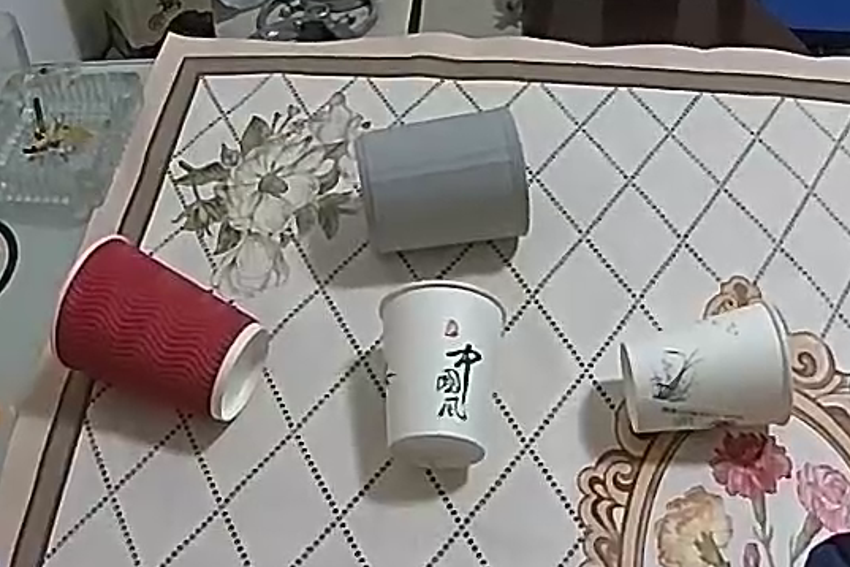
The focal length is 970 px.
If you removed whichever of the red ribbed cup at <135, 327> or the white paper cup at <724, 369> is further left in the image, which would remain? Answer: the white paper cup
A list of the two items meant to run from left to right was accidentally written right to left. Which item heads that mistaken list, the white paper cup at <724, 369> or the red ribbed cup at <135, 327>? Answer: the white paper cup
